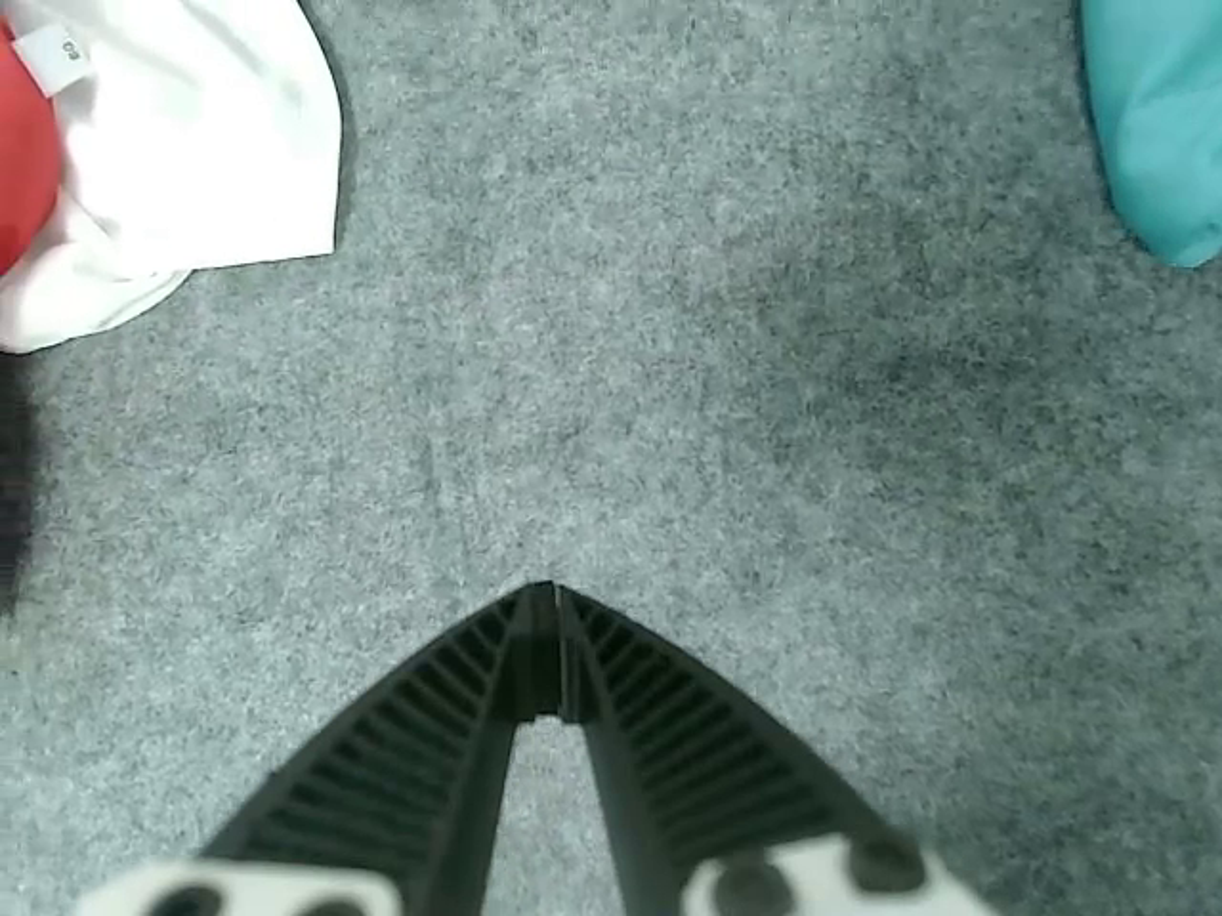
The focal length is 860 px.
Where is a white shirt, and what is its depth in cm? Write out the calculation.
Position in the image: (170, 155)
Endpoints: (65, 176), (338, 176)
Size in pixels = 338 - 65 = 273 px
Physical size: about 7.7 cm
Depth = focal length * physical size / size in pixels = 860 * 7.7 / 273 = 24.3 cm
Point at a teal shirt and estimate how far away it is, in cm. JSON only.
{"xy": [1165, 136], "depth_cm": 20.3}
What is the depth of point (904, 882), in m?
0.075
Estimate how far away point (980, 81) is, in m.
0.232
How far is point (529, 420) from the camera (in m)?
0.249
